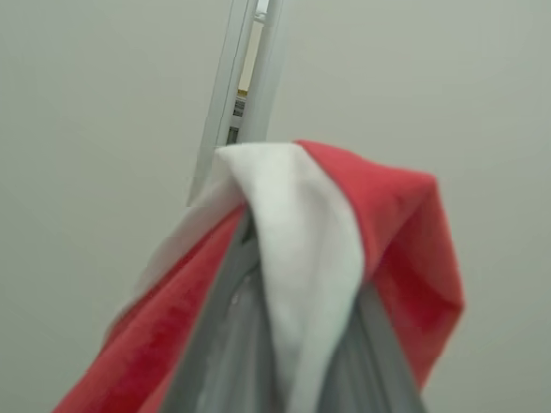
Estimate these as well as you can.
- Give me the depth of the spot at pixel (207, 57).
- approx. 557 millimeters
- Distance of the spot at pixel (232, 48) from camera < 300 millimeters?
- no
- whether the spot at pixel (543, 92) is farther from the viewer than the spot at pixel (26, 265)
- yes
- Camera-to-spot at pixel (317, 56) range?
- approx. 581 millimeters
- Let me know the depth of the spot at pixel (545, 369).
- approx. 751 millimeters
